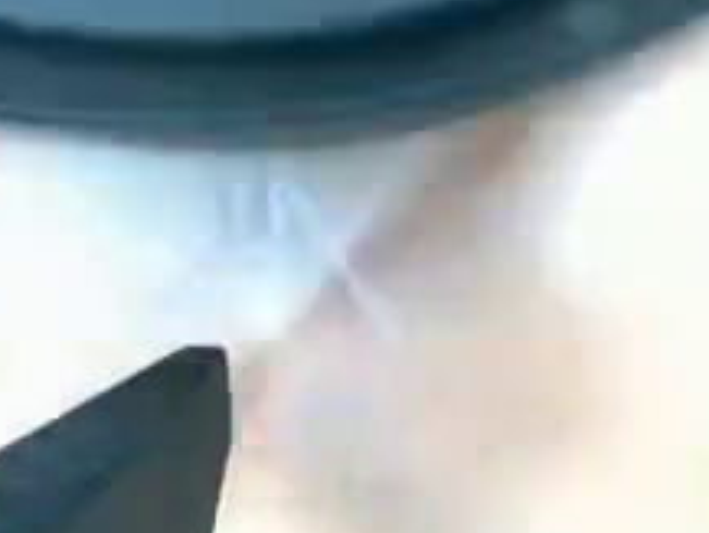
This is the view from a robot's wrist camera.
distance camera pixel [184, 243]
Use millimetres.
124
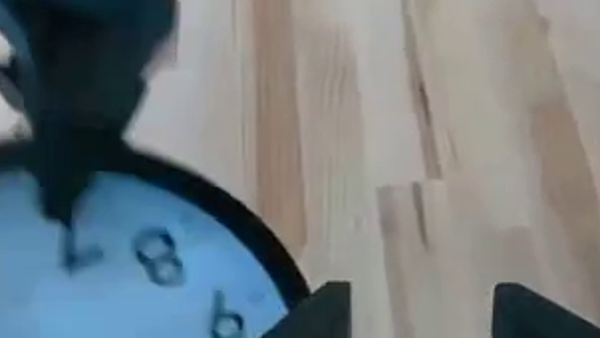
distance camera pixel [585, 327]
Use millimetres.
83
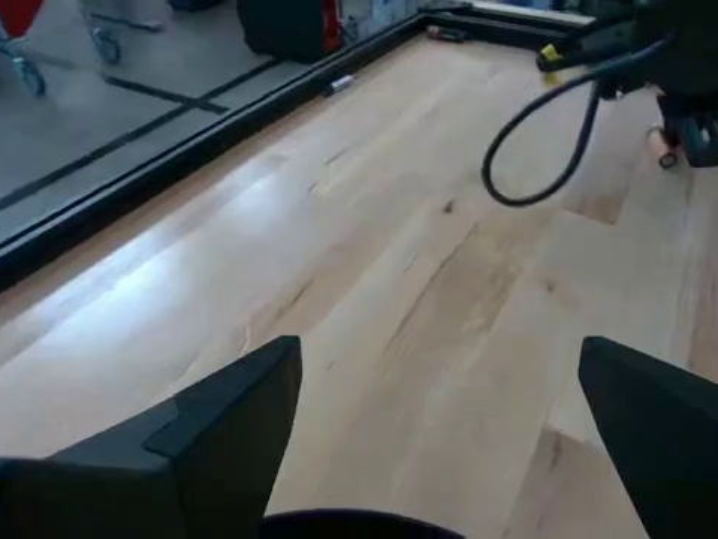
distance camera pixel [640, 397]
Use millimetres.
80
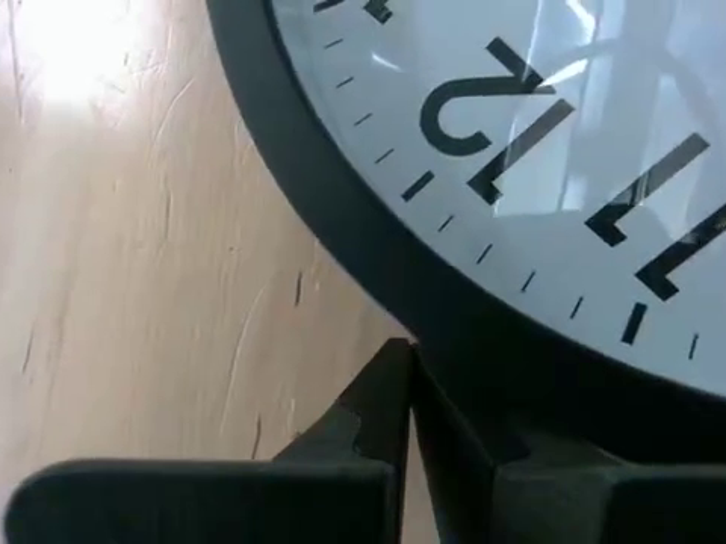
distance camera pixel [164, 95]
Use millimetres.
135
